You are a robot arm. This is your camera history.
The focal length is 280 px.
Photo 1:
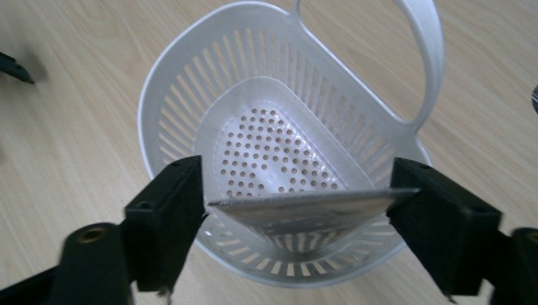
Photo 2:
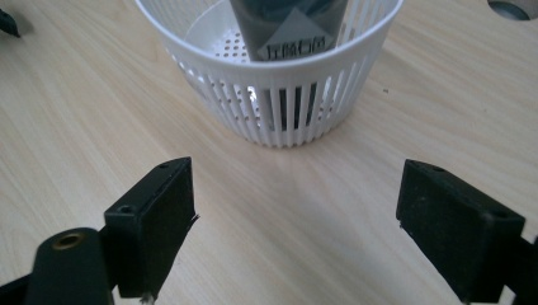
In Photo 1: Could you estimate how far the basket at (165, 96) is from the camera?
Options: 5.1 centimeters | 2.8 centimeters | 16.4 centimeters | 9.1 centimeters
16.4 centimeters
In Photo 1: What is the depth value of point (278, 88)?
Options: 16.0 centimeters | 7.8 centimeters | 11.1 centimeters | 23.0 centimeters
23.0 centimeters
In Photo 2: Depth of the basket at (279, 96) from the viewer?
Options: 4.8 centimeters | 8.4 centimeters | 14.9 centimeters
14.9 centimeters
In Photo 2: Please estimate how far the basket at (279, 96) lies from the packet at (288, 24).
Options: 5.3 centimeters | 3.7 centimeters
3.7 centimeters
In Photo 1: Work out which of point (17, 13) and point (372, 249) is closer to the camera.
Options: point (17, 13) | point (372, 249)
point (372, 249)
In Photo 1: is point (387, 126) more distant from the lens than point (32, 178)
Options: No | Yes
No
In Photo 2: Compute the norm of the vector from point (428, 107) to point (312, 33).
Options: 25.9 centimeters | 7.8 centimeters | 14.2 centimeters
14.2 centimeters
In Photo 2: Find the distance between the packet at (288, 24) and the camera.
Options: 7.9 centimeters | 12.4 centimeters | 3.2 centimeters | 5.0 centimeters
12.4 centimeters
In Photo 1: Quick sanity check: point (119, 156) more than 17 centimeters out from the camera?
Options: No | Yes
Yes
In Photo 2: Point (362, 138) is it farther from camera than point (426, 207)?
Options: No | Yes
Yes
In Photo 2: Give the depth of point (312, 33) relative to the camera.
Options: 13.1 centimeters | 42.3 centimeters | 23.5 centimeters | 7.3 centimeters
13.1 centimeters
